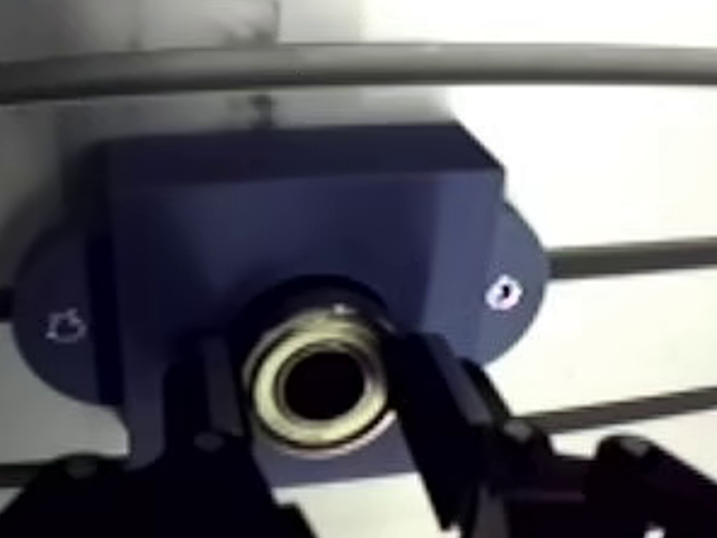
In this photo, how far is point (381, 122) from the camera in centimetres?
19.1

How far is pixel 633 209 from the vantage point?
8.70 inches

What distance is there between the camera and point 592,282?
0.229 metres

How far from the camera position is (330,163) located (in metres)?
0.173

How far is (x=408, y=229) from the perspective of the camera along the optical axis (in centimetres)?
17.8

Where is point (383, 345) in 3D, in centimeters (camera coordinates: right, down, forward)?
(0.5, 1.5, 18.0)

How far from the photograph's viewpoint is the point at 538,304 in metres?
0.214

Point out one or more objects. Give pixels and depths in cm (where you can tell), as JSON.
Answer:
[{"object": "metal ring bearing", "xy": [320, 369]}, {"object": "dark blue housing", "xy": [284, 233], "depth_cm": 17.1}]

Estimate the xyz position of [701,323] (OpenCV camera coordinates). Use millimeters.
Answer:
(97, 15, 248)

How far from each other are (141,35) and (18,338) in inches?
2.67

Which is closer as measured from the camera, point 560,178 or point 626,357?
point 560,178

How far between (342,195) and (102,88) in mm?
52

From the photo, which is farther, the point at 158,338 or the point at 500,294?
the point at 500,294

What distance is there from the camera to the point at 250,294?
6.94 inches

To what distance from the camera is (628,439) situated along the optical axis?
0.470ft

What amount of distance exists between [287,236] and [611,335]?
0.108 meters

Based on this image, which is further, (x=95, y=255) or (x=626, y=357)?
(x=626, y=357)
